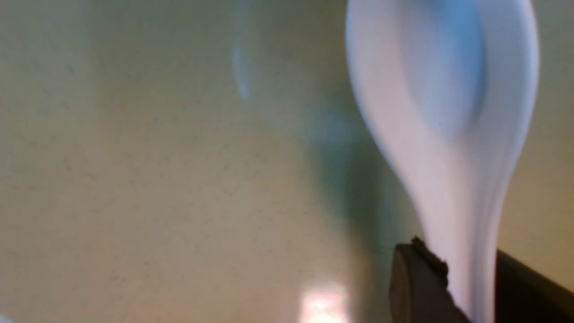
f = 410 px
Input: Tell me how far into the scene point (385, 69) sits, measured from the camera. [mm] Leave out the unit.
Output: 132
Input: how far away is point (474, 117) from the camera in this shot
[mm] Leave out the unit.
Output: 134
Input: Quick check: how far is point (385, 69) from point (474, 117)? [mm] Leave out the unit.
Output: 33
Input: What's the distance from my viewpoint to point (206, 203)? [mm] Leave out the unit.
Output: 151
Input: Which sits in front relative to the camera, point (261, 257) or point (107, 59)?
Output: point (107, 59)
Input: what depth is point (180, 84) at
[mm] Leave out the unit.
Output: 136
Input: What's the camera depth reading for point (352, 114)? [mm] Leave out the unit.
Output: 141
